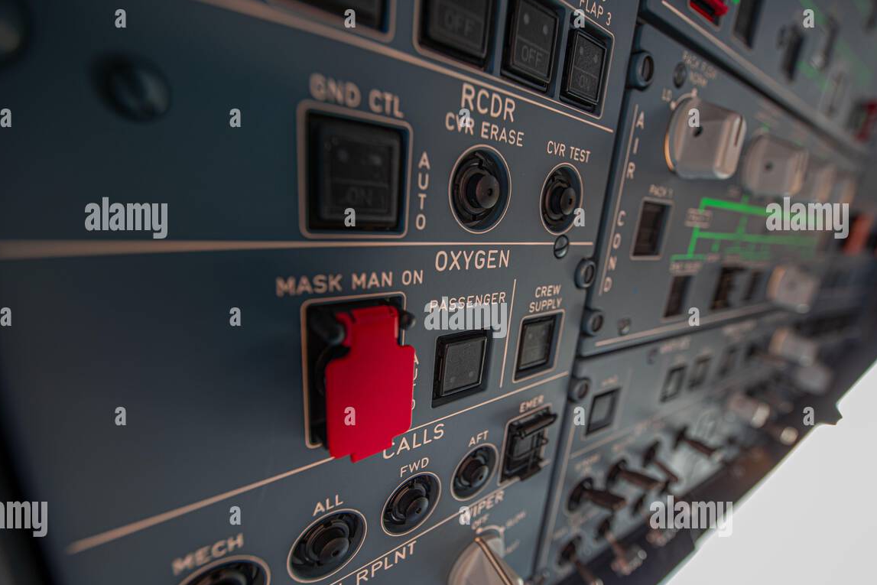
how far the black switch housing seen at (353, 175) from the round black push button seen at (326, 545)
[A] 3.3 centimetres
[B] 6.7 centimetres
B
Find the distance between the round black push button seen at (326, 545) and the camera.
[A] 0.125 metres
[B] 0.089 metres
B
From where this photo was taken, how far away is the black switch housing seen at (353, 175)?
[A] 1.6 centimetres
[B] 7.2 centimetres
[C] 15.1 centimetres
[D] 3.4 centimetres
B
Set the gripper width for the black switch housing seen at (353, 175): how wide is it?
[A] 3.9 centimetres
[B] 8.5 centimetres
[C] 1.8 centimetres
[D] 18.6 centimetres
C
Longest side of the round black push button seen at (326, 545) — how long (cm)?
1.7 centimetres.
